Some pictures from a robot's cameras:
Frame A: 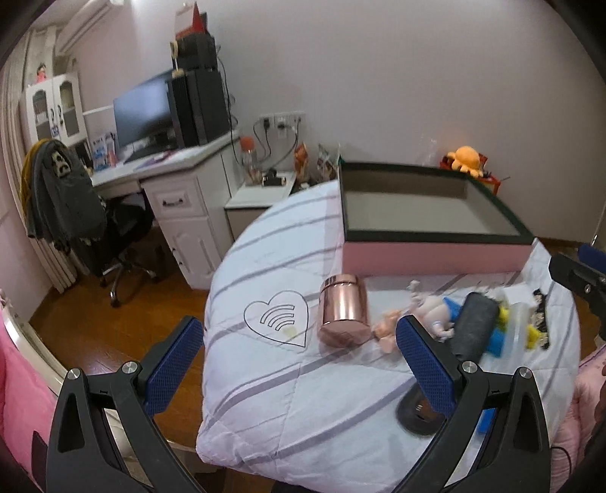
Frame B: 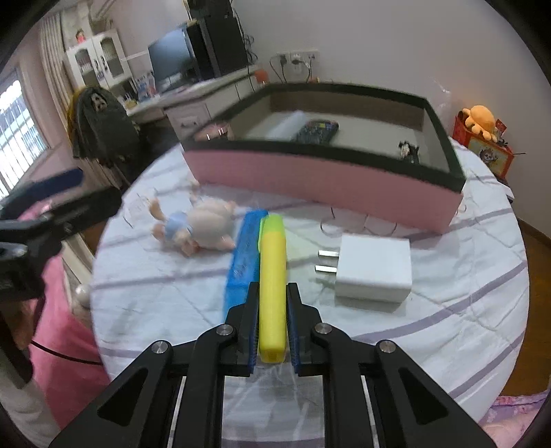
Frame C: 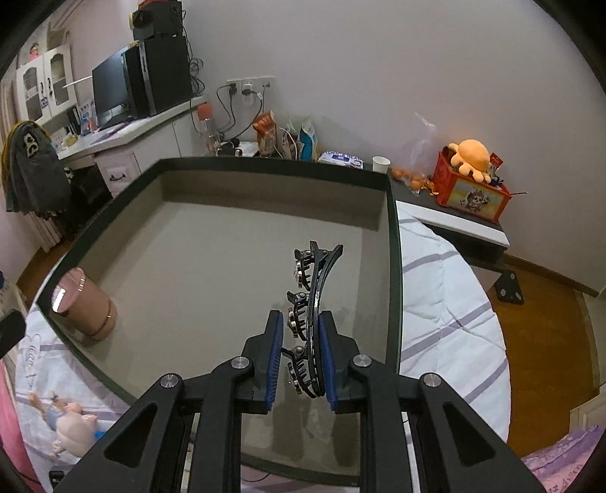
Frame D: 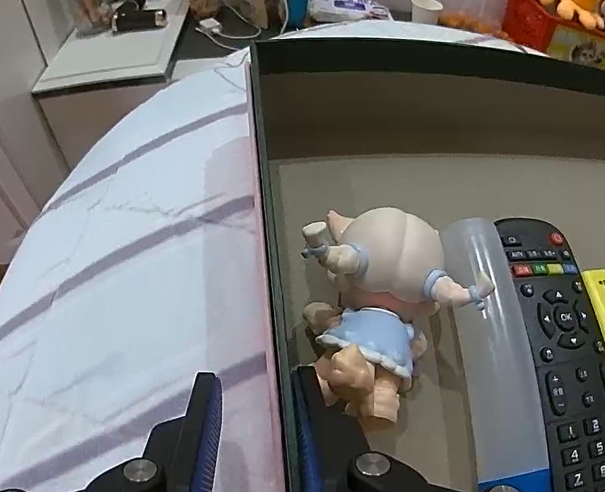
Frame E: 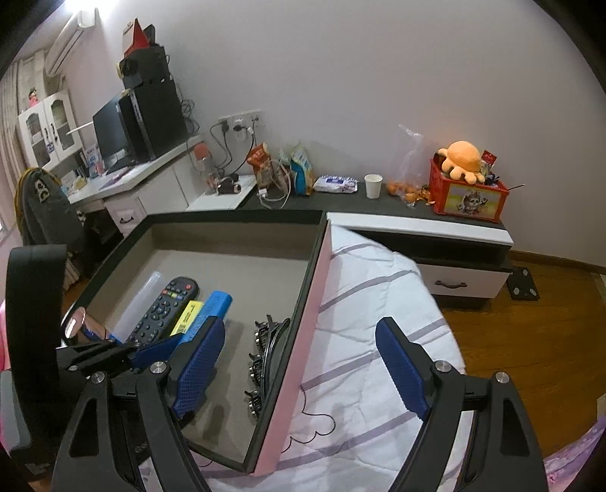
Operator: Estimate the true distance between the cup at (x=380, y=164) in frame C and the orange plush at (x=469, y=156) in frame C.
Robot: 380 mm.
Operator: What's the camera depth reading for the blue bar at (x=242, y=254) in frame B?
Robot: 145 mm.
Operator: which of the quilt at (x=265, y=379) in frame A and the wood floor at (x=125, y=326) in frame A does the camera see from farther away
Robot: The wood floor.
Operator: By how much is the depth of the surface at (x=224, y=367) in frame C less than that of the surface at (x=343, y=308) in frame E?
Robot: 141 mm.
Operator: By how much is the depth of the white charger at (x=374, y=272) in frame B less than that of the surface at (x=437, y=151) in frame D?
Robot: 109 mm.
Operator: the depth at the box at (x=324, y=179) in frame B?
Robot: 167 mm.
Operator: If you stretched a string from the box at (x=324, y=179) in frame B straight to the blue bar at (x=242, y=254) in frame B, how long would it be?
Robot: 90 mm.
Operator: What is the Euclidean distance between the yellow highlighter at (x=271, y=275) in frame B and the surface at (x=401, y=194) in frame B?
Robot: 115 mm.
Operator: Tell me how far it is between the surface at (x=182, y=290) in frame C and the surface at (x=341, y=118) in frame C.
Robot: 991 mm.
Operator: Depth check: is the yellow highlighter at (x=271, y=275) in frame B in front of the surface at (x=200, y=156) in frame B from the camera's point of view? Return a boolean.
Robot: True
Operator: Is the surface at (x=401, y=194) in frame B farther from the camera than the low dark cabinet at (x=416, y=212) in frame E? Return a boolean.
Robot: False
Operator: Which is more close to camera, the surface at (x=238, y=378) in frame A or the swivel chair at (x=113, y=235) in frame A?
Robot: The surface at (x=238, y=378) in frame A.
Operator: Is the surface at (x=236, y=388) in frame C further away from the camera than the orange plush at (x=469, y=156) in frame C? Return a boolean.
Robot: False
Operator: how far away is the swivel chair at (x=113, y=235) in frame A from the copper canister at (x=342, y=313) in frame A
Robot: 1342 mm.
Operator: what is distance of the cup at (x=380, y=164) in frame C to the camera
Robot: 849 mm.
